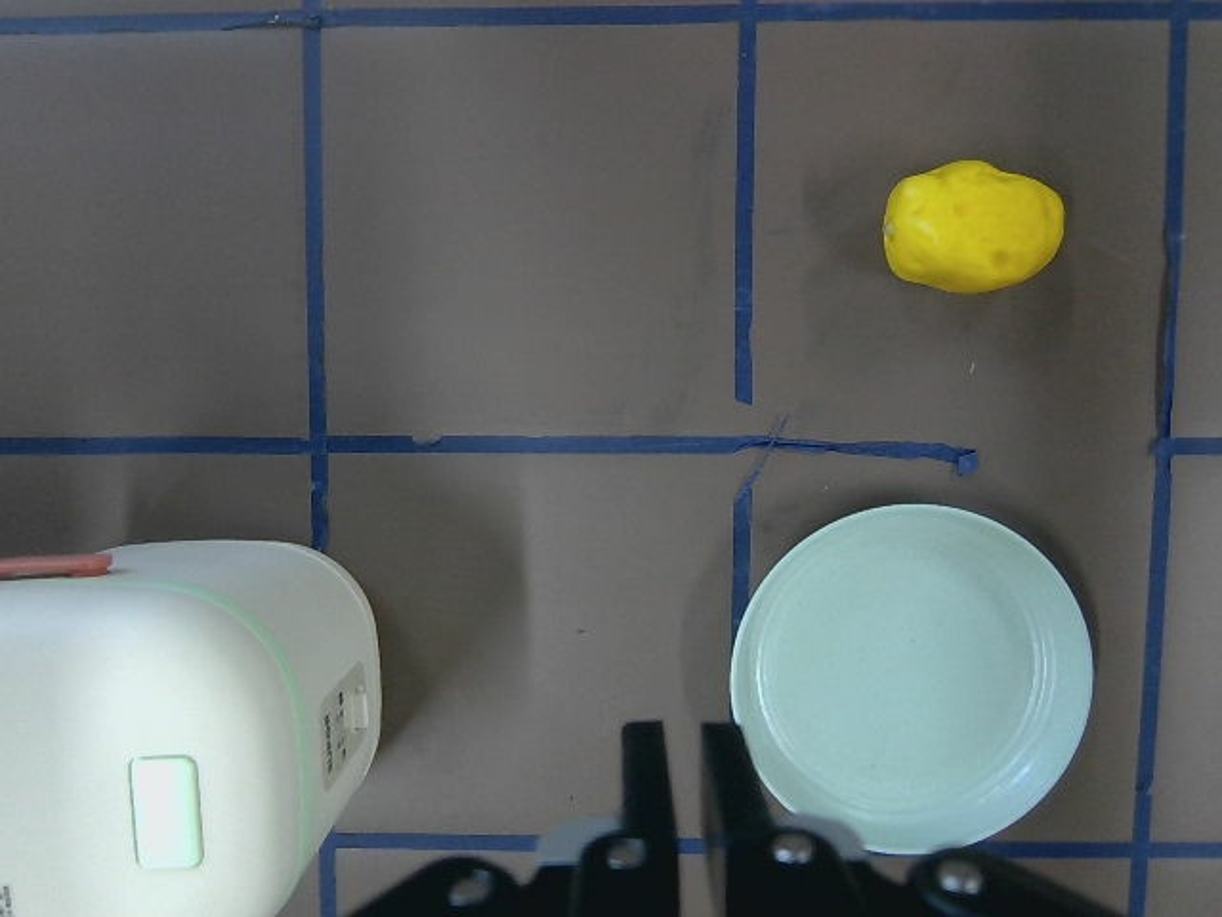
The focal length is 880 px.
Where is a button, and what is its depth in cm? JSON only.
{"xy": [163, 782], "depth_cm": 33.6}
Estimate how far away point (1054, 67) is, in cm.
48.3
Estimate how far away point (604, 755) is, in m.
0.522
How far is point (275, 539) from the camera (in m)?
0.516
